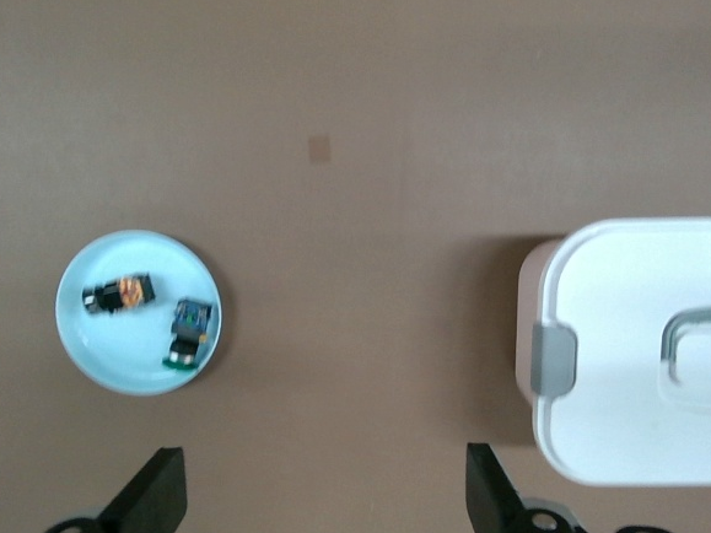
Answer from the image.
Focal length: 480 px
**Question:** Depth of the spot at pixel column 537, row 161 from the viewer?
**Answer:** Depth: 54.2 cm.

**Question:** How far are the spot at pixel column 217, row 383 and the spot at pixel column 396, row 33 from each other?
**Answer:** Roughly 44.9 cm in a straight line.

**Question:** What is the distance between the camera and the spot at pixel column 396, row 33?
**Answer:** Its depth is about 52.7 cm.

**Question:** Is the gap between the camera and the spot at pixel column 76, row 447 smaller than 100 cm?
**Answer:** Yes

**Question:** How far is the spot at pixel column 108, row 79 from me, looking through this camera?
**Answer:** Looks like 52.8 cm.

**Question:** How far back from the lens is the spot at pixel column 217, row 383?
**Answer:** I'd say 56.4 cm.

